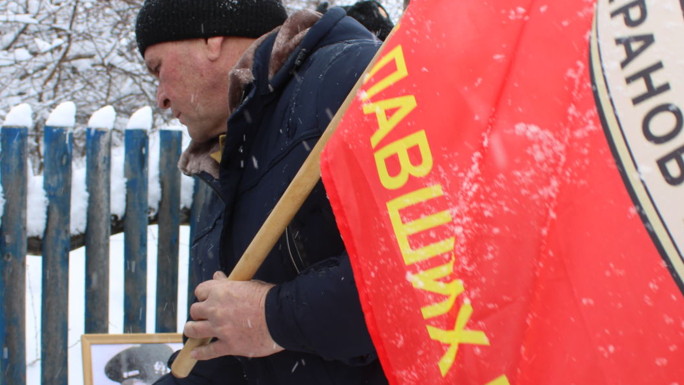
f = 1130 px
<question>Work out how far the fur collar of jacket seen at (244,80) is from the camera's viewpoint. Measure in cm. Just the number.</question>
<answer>159.4</answer>
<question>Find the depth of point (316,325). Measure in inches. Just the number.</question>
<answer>52.7</answer>
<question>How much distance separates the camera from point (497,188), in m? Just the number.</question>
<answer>1.112</answer>
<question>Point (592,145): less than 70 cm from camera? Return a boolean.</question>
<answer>false</answer>
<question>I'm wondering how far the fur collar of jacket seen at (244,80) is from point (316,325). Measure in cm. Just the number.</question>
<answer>42.5</answer>
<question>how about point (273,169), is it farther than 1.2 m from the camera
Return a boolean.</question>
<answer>true</answer>
